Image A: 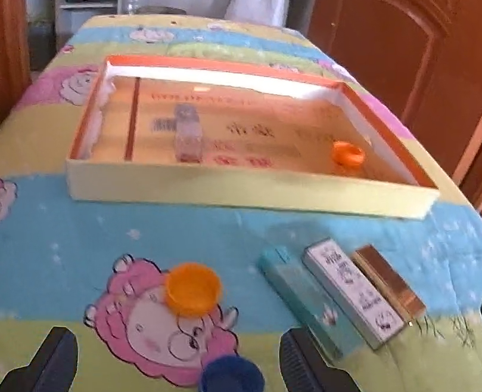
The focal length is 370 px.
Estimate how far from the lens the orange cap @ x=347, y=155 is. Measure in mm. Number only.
325

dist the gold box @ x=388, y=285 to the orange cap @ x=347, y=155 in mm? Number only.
143

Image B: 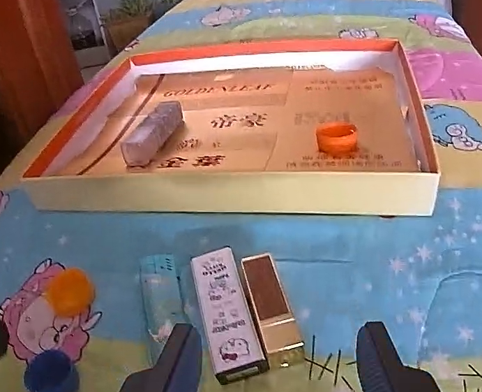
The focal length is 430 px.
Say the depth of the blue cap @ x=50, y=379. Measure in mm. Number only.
196

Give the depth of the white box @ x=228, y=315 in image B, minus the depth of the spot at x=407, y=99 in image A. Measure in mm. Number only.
-646

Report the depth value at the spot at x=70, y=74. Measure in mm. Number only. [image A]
414

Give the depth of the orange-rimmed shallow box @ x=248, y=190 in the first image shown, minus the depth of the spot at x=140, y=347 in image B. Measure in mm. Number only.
42

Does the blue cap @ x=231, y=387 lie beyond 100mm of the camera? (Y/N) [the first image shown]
Y

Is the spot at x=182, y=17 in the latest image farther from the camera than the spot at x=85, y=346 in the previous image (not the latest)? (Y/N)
Y

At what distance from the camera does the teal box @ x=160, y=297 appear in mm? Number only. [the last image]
225

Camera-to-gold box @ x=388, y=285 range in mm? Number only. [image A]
215

